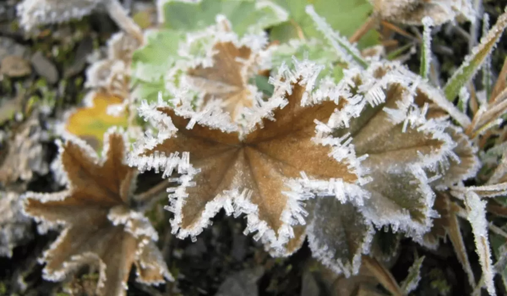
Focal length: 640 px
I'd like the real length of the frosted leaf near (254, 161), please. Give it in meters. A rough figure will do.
0.04 m
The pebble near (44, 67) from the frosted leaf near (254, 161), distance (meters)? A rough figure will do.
0.09 m
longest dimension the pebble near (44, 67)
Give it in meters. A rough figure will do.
0.01 m
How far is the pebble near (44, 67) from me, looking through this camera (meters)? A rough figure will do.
0.19 m
